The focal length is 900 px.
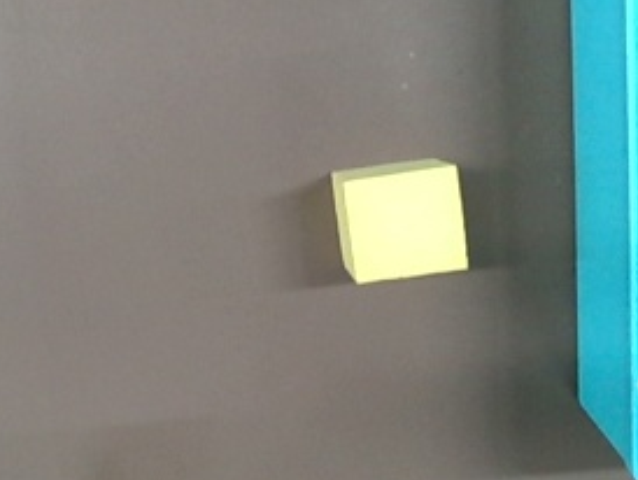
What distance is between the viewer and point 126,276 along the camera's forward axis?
56.8 centimetres

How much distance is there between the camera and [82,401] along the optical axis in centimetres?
57.8

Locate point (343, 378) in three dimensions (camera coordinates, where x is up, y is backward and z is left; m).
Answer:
(-0.090, -0.593, -0.014)

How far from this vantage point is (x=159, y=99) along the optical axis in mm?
552

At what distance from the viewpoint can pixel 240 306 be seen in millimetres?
579

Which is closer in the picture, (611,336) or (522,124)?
(611,336)

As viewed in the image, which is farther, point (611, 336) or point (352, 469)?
point (352, 469)

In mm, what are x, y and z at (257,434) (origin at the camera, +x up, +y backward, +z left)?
(-128, -593, 42)

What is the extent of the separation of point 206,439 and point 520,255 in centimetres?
23.4

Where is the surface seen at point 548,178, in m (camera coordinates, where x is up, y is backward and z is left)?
(0.038, -0.585, -0.140)

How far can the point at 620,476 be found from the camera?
0.62 m

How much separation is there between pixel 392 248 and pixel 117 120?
186 mm

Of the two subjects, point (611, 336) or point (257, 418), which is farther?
point (257, 418)

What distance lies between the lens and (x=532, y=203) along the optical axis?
58.7cm

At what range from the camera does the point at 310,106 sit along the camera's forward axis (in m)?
0.56

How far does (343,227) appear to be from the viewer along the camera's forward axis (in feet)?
1.81

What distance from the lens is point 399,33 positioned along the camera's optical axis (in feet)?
1.84

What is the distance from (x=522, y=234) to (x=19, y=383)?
337mm

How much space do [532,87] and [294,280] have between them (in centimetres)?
18.8

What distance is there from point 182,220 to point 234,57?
0.11 meters

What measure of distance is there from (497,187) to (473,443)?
0.17 meters
